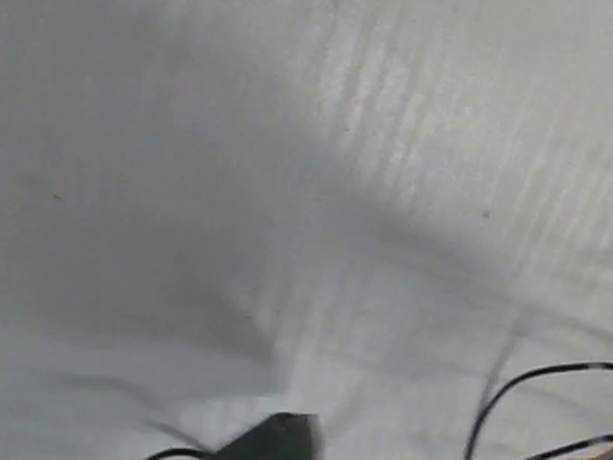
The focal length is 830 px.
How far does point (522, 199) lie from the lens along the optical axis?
17.1cm

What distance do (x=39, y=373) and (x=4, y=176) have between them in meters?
0.035

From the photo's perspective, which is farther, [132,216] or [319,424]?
[319,424]

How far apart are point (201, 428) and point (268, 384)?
0.015 metres

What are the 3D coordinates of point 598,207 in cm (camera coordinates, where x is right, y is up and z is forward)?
(6.4, 0.6, 17.7)

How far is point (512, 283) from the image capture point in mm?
177

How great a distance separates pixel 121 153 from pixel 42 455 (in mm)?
57

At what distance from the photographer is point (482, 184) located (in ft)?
0.549

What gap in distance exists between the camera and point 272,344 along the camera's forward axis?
6.54 inches

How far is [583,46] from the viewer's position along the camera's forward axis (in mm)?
164

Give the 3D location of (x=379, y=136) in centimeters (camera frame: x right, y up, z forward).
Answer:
(1.4, 1.7, 15.8)

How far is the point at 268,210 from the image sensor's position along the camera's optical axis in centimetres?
15.7

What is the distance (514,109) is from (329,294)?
5.2cm

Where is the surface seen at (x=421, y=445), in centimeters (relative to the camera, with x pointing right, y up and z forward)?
(2.5, -4.9, 18.5)

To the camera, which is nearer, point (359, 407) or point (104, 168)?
point (104, 168)

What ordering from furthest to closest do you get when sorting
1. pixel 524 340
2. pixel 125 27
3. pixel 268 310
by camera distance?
pixel 524 340 → pixel 268 310 → pixel 125 27

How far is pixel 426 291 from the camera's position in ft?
0.563

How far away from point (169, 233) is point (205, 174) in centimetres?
1.2

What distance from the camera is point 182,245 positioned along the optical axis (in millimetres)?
155

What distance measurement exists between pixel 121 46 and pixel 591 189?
9.6 centimetres

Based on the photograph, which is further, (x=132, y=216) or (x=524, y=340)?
(x=524, y=340)

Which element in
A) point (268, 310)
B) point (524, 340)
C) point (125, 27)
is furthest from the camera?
point (524, 340)

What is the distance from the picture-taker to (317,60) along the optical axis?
0.495ft
